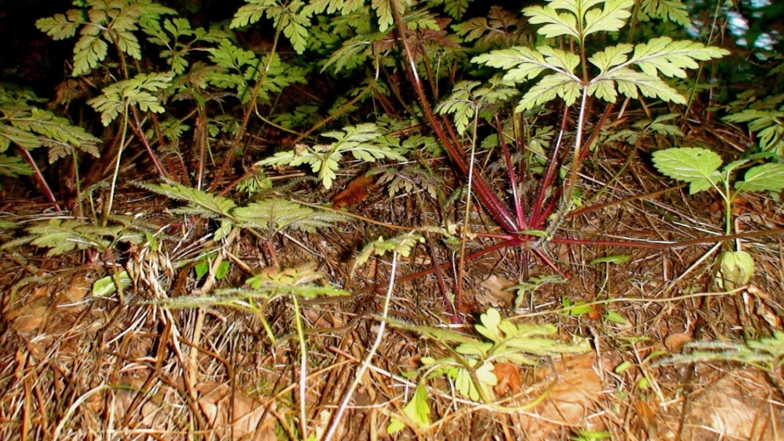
Input: Report the depth value at the point at x=20, y=378.
Output: About 15.6 centimeters.
Input: is the red plant stem at pixel x=547, y=176 more distant from the lens than the pale green leaf at pixel x=283, y=216
Output: Yep.
Input: the point at x=329, y=254 further from lens than the point at x=268, y=81
Output: Nope.
Input: how far away is the green leaflet at pixel x=335, y=151 from the camera in this shot
Output: About 18.8 centimeters.
